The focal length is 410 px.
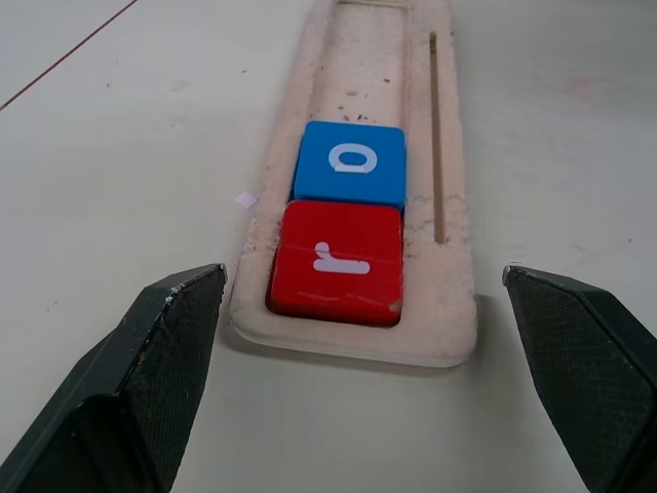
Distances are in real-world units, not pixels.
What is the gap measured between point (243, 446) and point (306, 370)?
0.020 m

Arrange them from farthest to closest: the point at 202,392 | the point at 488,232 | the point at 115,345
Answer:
the point at 488,232 > the point at 202,392 > the point at 115,345

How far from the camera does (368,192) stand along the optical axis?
0.105 m

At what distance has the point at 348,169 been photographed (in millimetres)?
109

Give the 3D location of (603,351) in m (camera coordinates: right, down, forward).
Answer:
(0.046, 0.017, 0.066)

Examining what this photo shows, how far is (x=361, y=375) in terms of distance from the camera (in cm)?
9.1

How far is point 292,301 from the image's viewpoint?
0.290 feet

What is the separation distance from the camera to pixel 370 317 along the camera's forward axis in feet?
0.290

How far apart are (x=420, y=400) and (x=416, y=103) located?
0.307 feet

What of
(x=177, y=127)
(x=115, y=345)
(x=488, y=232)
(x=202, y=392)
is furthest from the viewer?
(x=177, y=127)

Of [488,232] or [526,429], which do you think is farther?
[488,232]

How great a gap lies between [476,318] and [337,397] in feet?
0.129

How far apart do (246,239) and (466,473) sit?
0.233 feet

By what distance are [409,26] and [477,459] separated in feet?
0.505

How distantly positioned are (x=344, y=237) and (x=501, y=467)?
0.059m

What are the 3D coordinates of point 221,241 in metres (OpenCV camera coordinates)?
(-0.029, -0.002, 0.109)

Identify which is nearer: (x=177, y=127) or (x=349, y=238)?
(x=349, y=238)

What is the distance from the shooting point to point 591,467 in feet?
0.223

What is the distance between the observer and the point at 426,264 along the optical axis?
0.323 ft

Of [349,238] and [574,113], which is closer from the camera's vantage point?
[349,238]

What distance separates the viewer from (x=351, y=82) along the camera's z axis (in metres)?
0.140

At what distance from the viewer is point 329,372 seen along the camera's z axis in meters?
0.091

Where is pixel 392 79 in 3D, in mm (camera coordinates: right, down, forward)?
(23, -60, 142)
